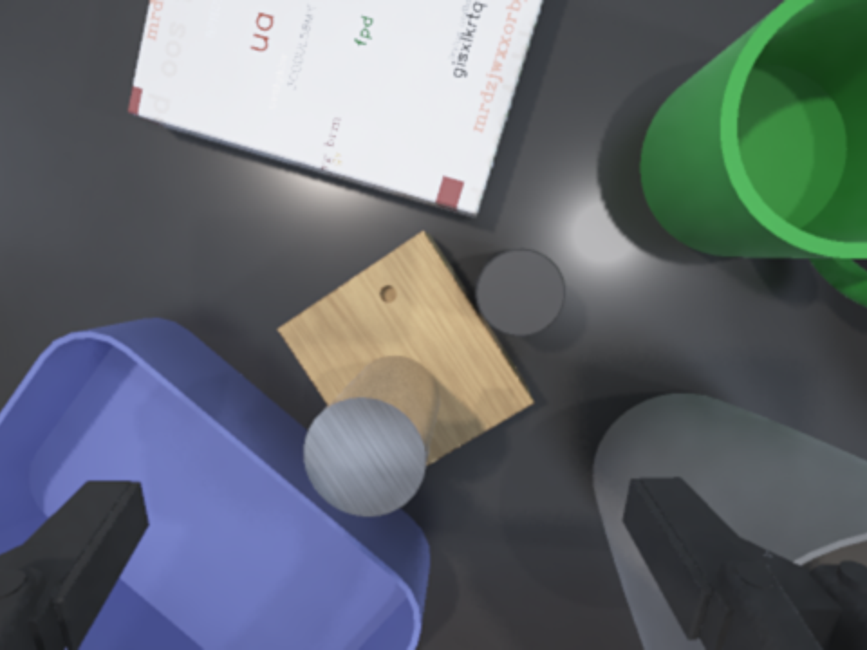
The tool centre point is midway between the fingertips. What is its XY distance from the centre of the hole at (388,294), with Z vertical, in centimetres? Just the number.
3.5
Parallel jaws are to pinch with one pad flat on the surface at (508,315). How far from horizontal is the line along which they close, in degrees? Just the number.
90
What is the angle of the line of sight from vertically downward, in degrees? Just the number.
9
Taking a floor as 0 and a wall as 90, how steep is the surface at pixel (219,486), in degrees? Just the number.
0
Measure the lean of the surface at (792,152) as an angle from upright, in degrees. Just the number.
90
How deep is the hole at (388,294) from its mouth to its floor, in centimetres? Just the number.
0.4
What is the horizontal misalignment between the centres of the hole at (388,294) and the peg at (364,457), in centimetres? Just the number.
3.9
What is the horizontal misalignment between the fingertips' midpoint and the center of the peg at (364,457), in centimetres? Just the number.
1.6
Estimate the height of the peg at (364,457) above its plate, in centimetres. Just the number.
6.0
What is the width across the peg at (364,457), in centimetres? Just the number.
3.3
